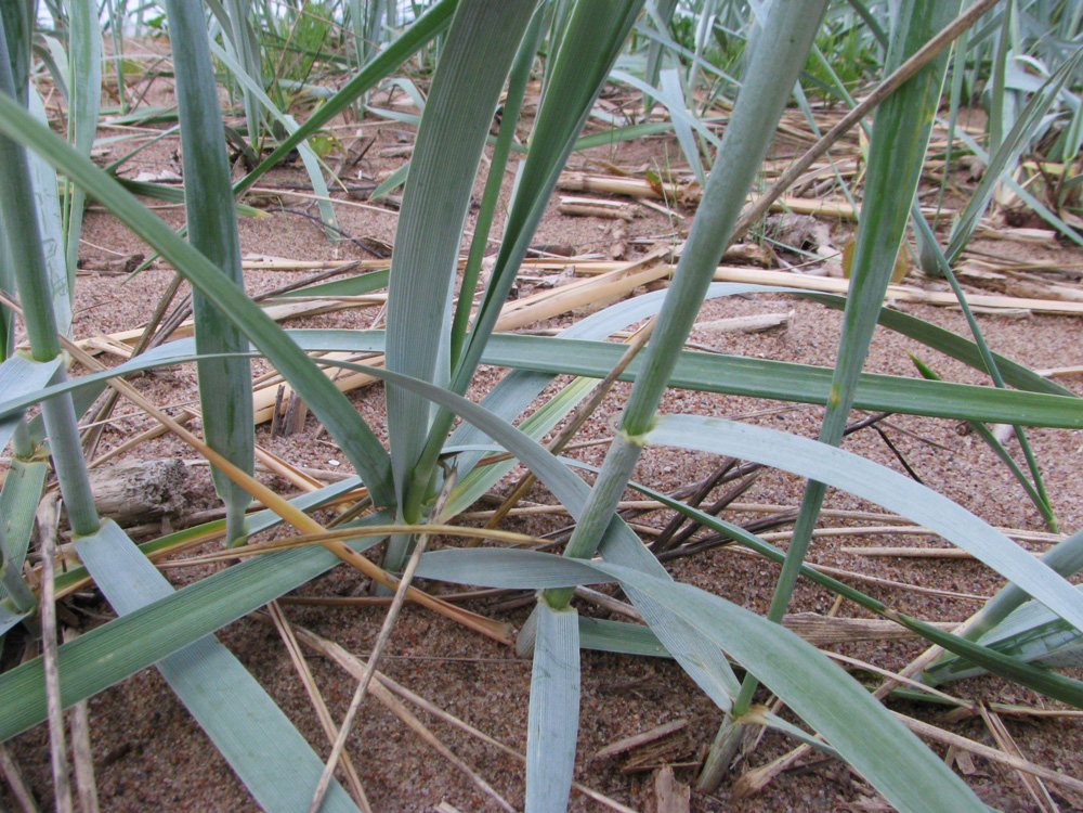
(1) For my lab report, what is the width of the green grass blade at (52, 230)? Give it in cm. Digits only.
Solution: 1.0
